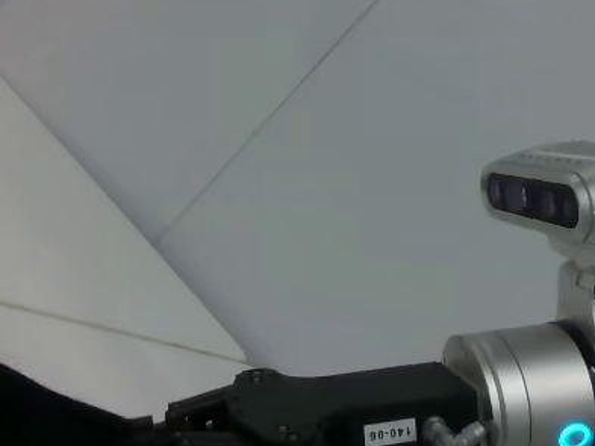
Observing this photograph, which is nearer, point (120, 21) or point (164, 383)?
point (164, 383)

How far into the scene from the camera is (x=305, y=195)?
0.97 meters

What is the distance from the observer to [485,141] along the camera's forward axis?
0.92 m

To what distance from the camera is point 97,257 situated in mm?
795

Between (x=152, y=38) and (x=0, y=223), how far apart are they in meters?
0.45

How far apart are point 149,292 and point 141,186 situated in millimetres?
225

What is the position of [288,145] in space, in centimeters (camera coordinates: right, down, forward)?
(-1.0, -8.3, 98.5)

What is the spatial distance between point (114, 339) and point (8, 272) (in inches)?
3.91

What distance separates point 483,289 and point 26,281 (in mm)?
450

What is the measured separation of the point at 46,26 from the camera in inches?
43.64

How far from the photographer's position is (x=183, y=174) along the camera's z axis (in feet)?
3.34

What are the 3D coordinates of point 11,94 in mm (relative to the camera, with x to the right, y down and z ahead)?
(-332, -150, 1061)

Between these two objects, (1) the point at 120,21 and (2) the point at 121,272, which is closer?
(2) the point at 121,272

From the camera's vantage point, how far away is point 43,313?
1.970ft

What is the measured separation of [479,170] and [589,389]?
52.6cm

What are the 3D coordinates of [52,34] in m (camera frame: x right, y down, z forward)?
(-0.296, -0.229, 1.104)

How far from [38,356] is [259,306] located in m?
0.43

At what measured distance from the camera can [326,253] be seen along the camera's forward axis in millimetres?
944

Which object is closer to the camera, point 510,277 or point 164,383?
point 164,383

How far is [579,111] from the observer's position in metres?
0.90

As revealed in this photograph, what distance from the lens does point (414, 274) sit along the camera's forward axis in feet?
2.99
